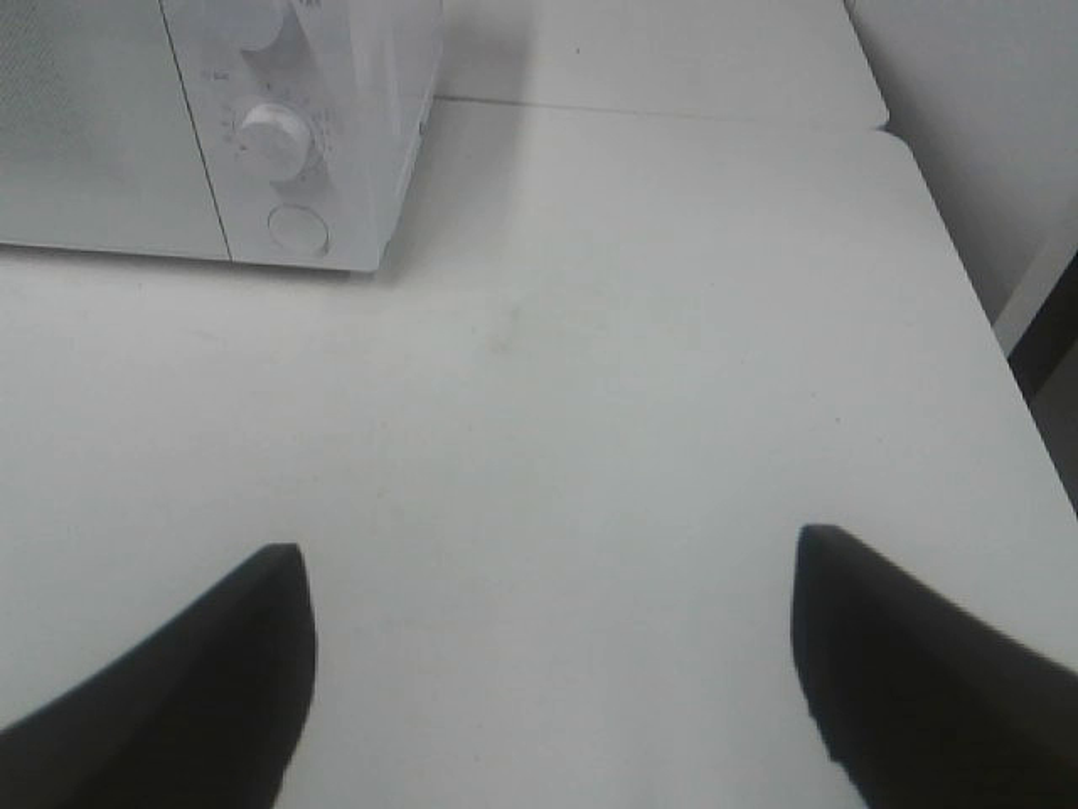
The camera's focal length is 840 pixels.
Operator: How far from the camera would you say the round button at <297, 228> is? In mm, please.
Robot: It's roughly 498 millimeters from the lens.
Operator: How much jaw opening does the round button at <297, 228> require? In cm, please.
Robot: That'd be about 3.5 centimeters.
